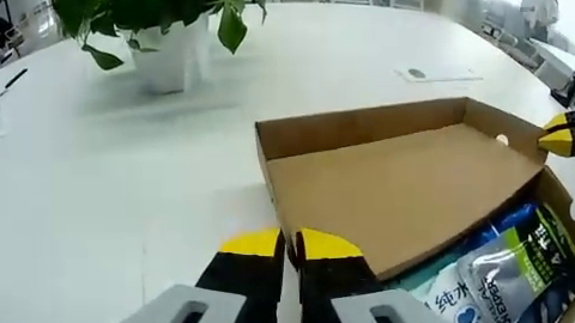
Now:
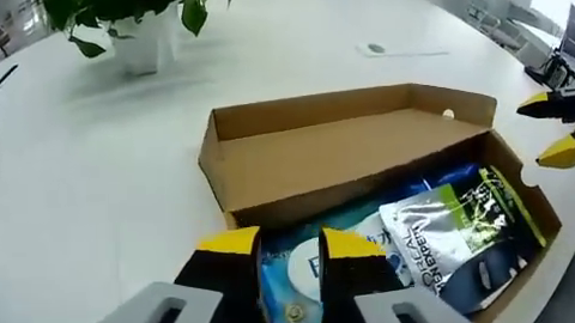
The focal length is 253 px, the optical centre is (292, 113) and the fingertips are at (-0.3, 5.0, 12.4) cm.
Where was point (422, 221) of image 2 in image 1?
[493, 271]
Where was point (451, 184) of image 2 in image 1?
[515, 228]
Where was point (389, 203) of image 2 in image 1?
[465, 255]
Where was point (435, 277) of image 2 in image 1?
out of view
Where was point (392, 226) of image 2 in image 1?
[468, 279]
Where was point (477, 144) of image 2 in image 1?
[533, 181]
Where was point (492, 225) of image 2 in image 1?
[549, 264]
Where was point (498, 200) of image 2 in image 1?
[553, 238]
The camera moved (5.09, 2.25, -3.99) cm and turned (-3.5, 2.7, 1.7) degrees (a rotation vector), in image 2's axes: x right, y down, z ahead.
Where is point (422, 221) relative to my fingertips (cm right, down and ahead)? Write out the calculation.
In image 1: (493, 271)
Lens distortion: too large to triangulate
Depth by eye ~ 17.9 cm
Right of the camera ~ 11.0 cm
Down from the camera ~ 9.1 cm
Offset = (right, down, depth) - fingertips = (11.0, 9.1, 17.9) - (-0.3, 5.0, 12.4) = (11.3, 4.1, 5.5) cm
Between the fingers? no
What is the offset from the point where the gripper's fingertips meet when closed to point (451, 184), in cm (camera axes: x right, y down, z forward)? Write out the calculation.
In image 1: (515, 228)
Lens distortion: too large to triangulate
Depth by eye ~ 20.3 cm
Right of the camera ~ 15.4 cm
Down from the camera ~ 6.9 cm
Offset = (right, down, depth) - fingertips = (15.4, 6.9, 20.3) - (-0.3, 5.0, 12.4) = (15.7, 1.9, 7.9) cm
Between the fingers? no
